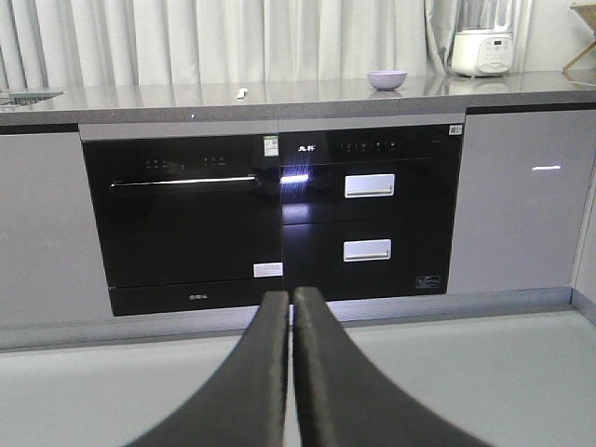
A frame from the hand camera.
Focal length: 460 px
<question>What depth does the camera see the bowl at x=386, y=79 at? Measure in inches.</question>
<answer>Estimated at 59.9 inches.</answer>
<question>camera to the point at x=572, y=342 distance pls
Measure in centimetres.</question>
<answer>Maybe 158.4 centimetres.</answer>
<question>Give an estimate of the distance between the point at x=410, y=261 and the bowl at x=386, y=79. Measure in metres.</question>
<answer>Best guess: 0.627 metres.</answer>
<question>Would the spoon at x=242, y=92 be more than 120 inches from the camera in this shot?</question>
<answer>No</answer>
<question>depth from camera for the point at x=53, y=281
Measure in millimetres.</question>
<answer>The camera is 1540 millimetres from the point at x=53, y=281.</answer>
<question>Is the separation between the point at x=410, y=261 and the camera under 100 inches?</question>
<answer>Yes</answer>
